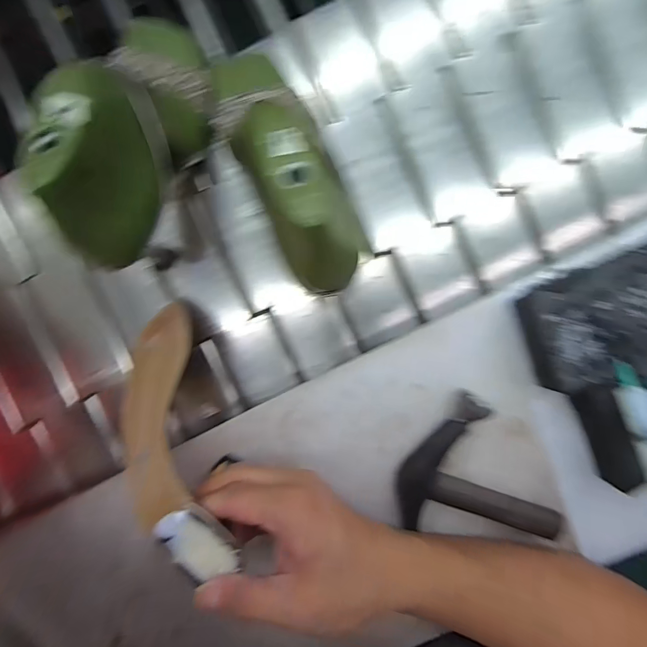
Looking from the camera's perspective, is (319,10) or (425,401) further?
(319,10)

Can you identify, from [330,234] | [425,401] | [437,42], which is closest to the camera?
[330,234]

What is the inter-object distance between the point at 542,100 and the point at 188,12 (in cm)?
33.2

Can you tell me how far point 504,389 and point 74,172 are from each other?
329 mm

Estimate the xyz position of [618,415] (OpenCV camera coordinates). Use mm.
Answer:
(208, 65, 265)

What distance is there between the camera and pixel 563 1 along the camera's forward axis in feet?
1.087

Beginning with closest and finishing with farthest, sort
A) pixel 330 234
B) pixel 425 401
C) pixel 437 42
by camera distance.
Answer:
pixel 330 234, pixel 425 401, pixel 437 42

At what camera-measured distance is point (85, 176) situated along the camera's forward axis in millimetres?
209

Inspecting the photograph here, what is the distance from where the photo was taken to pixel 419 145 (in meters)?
0.348

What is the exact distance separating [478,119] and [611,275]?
0.184 meters

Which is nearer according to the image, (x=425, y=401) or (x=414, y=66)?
(x=425, y=401)

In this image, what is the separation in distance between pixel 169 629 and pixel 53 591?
10.3cm

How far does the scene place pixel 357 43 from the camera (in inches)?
13.64

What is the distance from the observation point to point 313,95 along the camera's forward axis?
34.3 centimetres

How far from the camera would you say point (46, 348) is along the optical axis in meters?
0.371

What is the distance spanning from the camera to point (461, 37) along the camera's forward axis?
338mm

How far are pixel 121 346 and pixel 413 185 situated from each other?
322 millimetres

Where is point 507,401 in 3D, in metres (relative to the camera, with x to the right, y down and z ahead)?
(0.151, 0.064, 0.308)

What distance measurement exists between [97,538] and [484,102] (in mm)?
519

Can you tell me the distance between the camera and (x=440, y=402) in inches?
12.17

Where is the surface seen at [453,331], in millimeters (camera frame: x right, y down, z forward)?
(106, 6, 305)

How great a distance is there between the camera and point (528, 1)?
333mm

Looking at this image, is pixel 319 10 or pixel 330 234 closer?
pixel 330 234
